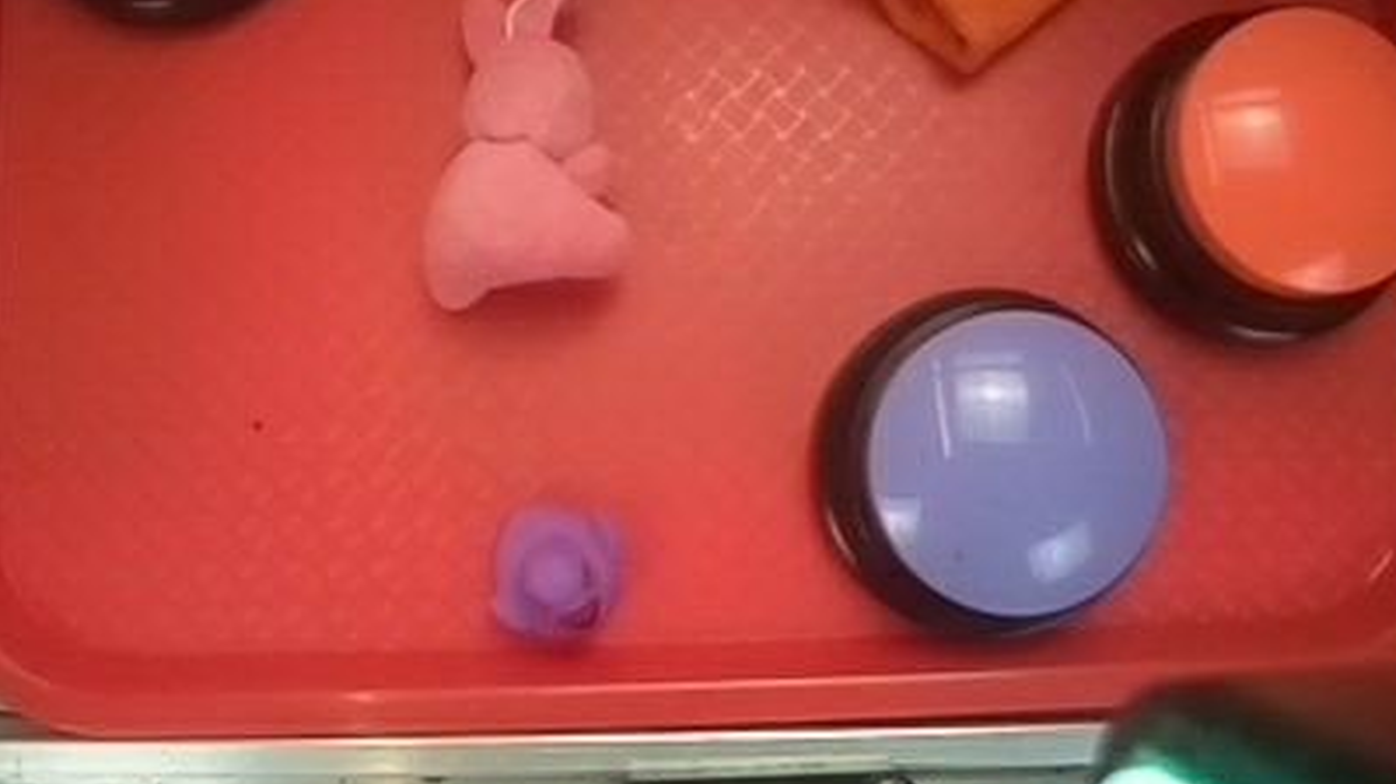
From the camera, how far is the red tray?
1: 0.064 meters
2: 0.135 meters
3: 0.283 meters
3
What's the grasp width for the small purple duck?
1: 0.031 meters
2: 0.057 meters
1
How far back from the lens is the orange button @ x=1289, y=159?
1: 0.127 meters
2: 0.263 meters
2
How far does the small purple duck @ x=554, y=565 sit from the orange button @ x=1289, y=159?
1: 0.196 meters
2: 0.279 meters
1
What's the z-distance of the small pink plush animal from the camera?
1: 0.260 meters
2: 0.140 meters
1
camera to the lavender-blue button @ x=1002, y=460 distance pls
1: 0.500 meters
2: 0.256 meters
2
